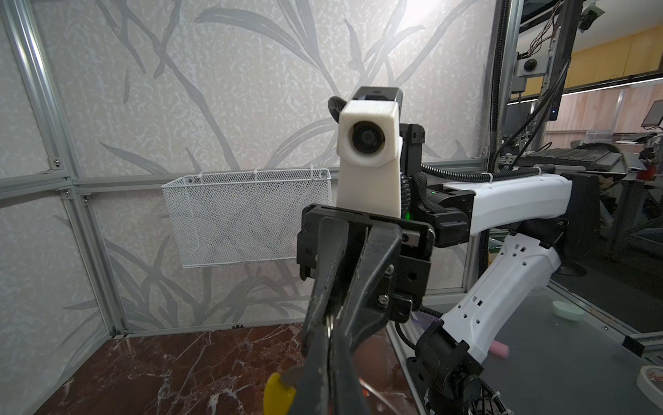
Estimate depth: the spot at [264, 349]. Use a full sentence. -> The spot at [264, 349] is at a depth of 0.543m.
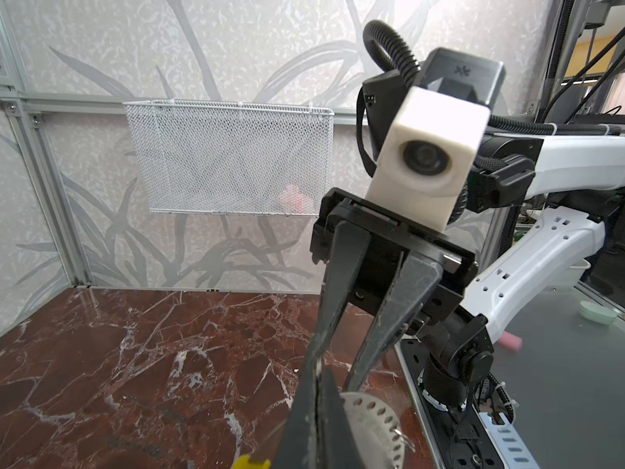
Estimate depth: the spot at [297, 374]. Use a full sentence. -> The spot at [297, 374] is at a depth of 0.431m.
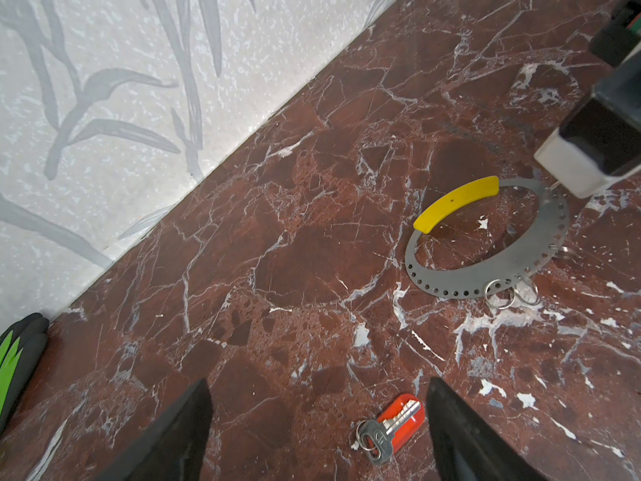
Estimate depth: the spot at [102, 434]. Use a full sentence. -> The spot at [102, 434] is at a depth of 0.283m.
